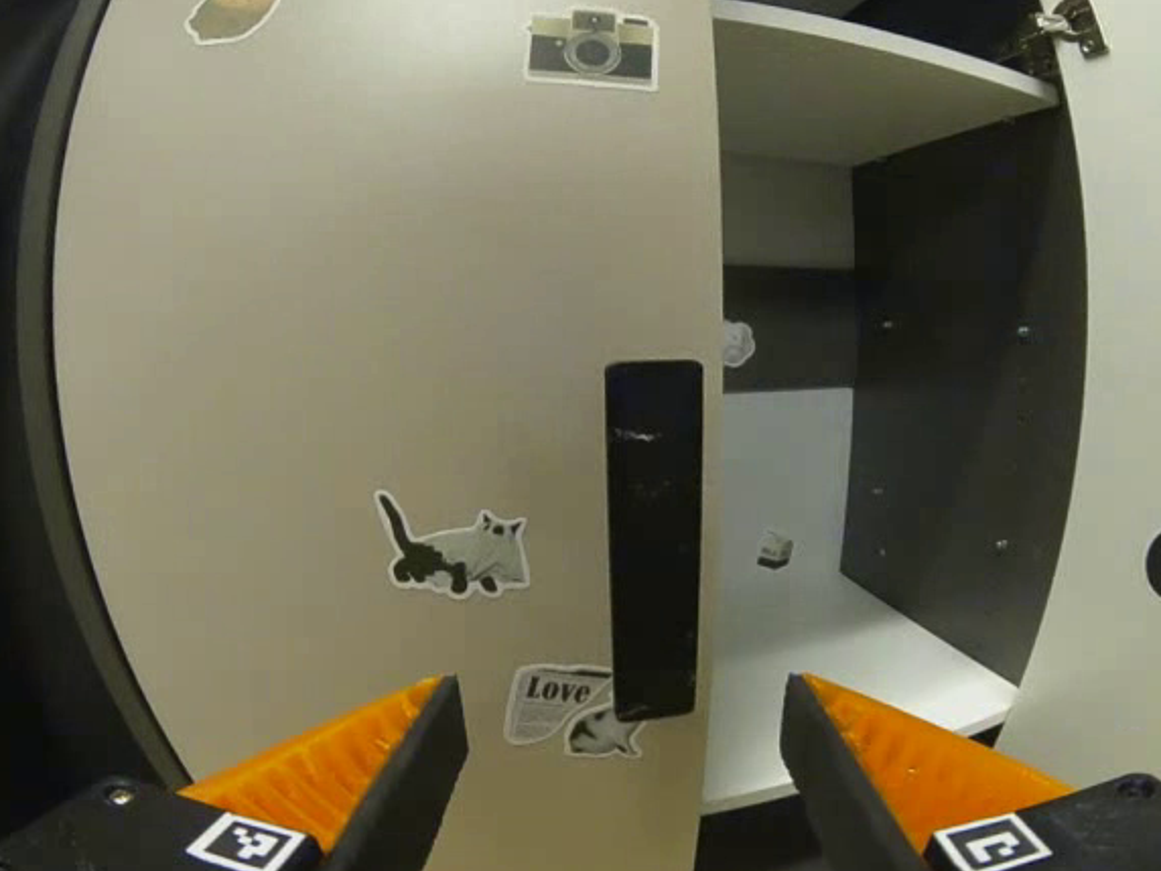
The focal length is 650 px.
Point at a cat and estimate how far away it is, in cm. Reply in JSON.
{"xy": [455, 557], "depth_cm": 21.7}
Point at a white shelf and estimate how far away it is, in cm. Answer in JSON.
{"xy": [859, 80], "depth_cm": 31.6}
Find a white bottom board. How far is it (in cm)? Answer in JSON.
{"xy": [839, 660], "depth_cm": 42.7}
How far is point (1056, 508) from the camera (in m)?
0.33
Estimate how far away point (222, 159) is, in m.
0.18
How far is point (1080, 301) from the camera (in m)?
0.31
